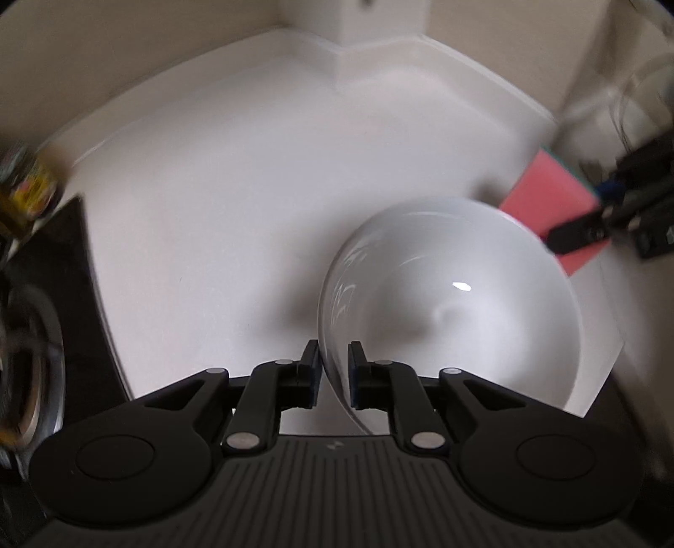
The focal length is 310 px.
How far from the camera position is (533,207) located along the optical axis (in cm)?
17.0

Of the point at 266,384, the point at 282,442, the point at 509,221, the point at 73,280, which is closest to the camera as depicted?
the point at 282,442

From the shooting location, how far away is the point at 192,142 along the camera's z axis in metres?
0.339

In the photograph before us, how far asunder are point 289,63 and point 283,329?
38.8 cm

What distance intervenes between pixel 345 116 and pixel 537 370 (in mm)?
340

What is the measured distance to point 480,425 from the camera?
0.061 m

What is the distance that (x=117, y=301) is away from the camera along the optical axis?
0.249m

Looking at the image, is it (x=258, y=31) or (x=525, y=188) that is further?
(x=258, y=31)

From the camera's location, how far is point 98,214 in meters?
0.297

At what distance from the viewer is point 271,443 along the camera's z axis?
60 millimetres

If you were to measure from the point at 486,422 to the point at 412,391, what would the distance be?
0.079 feet

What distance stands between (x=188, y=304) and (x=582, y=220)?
30.1 centimetres

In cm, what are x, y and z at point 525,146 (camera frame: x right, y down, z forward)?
(24.0, -16.4, 30.9)

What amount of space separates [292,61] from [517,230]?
0.395 m

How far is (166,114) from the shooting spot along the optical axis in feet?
1.198

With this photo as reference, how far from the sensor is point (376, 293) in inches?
6.97

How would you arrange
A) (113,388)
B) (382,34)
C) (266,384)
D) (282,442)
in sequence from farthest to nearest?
(382,34), (113,388), (266,384), (282,442)

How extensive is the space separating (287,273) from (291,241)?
32mm

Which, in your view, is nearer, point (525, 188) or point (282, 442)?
point (282, 442)

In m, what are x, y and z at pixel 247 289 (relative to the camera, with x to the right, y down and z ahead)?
(-0.070, 0.009, 0.253)

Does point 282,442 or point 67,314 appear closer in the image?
point 282,442

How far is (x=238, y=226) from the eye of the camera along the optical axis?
28.0 cm

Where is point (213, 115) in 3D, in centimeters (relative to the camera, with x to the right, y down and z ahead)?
(-16.1, -22.2, 36.1)
